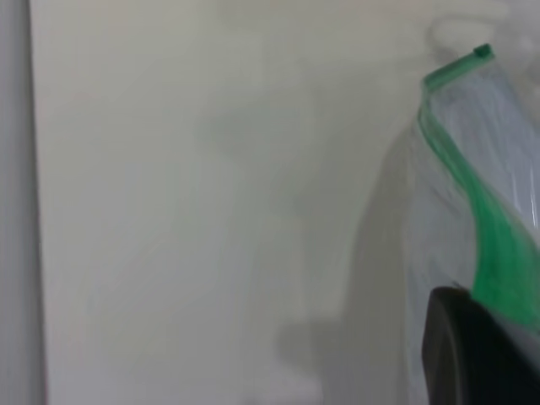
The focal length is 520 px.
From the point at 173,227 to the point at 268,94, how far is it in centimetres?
11.8

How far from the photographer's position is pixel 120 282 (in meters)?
0.361

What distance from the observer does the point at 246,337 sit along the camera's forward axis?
13.37 inches

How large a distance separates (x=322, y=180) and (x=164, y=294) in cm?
13.3

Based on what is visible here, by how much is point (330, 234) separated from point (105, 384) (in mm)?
178

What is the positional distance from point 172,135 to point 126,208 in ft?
0.205

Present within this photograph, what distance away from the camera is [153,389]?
0.340 meters

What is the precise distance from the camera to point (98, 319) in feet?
1.169

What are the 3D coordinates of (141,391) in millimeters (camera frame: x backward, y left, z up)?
(-340, 88, -120)

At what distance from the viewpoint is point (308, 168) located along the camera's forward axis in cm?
35.9

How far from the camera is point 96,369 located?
1.141 ft

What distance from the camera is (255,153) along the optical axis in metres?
0.369

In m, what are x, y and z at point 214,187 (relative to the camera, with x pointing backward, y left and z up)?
(-0.368, 0.044, 0.015)

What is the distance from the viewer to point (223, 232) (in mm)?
360

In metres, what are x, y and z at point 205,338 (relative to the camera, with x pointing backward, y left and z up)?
(-0.344, 0.047, -0.086)

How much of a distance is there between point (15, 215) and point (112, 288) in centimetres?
8.3

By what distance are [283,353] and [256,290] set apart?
4.4cm

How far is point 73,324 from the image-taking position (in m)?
0.357
